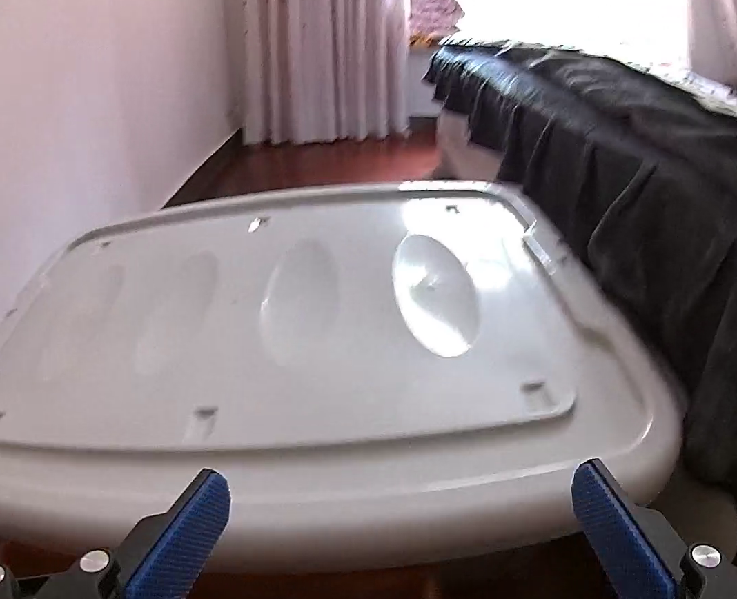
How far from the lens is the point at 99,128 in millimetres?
883

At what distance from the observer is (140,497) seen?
0.695 feet

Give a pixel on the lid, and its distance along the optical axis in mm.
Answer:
[293,357], 315 mm

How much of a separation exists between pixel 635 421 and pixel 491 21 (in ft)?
7.892

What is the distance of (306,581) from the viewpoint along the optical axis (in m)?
0.225

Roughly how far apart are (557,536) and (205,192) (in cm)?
171.1

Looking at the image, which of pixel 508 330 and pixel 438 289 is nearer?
pixel 508 330

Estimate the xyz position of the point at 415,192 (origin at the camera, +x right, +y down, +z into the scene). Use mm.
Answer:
(59, -141, 543)

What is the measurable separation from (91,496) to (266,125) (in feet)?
6.908

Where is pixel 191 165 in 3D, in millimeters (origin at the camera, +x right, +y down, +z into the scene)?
(-705, -545, 1532)

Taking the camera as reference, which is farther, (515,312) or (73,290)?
(73,290)

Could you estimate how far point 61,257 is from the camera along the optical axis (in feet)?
1.591

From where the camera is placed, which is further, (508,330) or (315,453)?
(508,330)

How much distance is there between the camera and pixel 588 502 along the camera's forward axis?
0.292ft

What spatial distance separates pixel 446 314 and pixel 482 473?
15.1 centimetres

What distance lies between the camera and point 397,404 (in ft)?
0.897

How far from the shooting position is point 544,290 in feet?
1.222

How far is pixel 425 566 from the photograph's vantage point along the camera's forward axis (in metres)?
0.222
